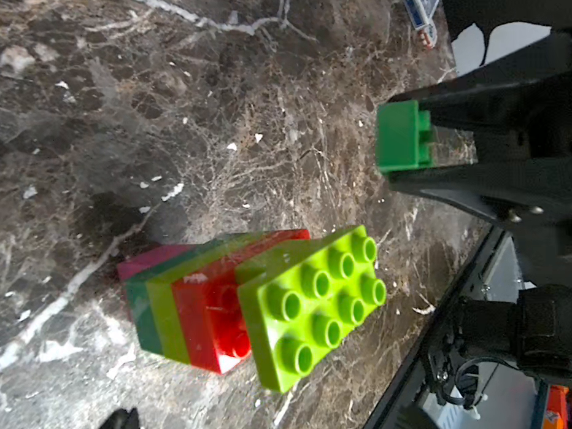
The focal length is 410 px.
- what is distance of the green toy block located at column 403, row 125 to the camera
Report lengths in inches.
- ~7.8 in
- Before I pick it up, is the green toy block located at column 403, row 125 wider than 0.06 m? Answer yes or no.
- no
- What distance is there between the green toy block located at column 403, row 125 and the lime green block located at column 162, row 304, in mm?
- ~134 mm
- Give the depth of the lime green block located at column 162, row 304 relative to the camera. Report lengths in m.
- ~0.162 m
